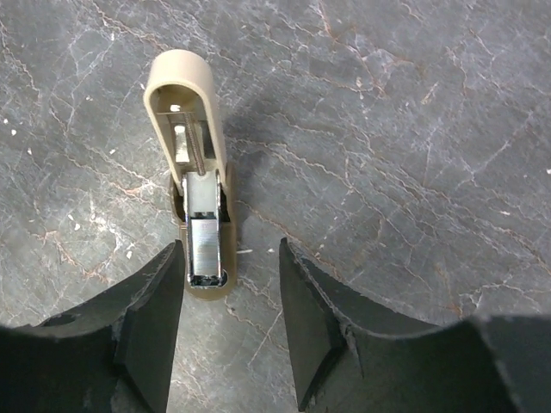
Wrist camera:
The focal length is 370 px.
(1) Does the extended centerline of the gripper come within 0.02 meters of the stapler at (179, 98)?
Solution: No
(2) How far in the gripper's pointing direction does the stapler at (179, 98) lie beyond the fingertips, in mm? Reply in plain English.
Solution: Measured along the approach axis, the fingertips are short of the stapler at (179, 98) by 26 millimeters.
